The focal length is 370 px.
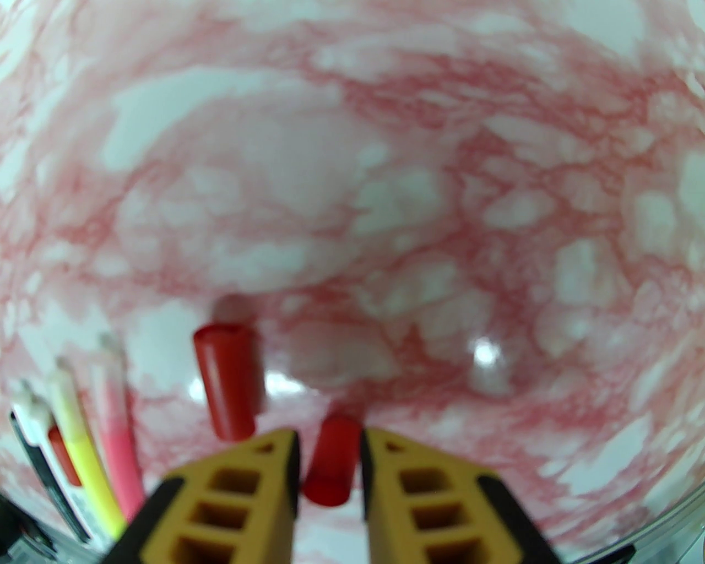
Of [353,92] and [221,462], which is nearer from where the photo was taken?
[221,462]

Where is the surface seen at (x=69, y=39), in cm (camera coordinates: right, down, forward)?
(-11.5, -10.0, 10.1)

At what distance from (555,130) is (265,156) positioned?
0.087 m

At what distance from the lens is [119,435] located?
123mm

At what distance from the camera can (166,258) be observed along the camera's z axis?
11.3 cm

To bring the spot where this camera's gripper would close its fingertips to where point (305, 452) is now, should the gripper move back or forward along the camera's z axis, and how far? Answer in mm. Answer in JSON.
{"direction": "forward", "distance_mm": 31}

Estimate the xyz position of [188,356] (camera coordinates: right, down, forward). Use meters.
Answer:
(-0.050, 0.032, 0.120)

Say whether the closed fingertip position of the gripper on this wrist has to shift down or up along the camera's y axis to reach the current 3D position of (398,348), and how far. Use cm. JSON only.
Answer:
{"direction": "up", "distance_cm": 2.4}

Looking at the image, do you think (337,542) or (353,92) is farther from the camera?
(337,542)

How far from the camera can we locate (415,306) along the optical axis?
0.105 meters

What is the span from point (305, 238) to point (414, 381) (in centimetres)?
5.6

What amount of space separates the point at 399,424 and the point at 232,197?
0.091 meters

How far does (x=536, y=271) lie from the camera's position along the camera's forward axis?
0.098m

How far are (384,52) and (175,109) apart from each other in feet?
0.221

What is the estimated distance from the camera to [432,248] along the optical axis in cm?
10.1

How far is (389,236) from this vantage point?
102 millimetres

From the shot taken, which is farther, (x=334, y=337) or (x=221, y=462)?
(x=334, y=337)

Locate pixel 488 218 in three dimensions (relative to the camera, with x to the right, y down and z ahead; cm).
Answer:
(4.5, -1.4, 9.7)

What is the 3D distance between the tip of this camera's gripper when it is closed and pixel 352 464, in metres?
0.007

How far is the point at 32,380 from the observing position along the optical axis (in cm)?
14.3

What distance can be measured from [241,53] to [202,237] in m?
0.059

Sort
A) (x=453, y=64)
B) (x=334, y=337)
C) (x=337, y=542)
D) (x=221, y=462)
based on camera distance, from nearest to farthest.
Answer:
(x=221, y=462) < (x=453, y=64) < (x=334, y=337) < (x=337, y=542)

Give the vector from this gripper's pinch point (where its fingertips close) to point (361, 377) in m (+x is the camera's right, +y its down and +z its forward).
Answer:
(0.007, -0.014, 0.022)

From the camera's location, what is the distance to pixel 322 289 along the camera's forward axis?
108mm

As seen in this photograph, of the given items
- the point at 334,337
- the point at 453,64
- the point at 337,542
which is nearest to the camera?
the point at 453,64

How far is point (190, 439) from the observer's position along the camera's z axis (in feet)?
0.423

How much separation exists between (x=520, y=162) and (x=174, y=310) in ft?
0.390
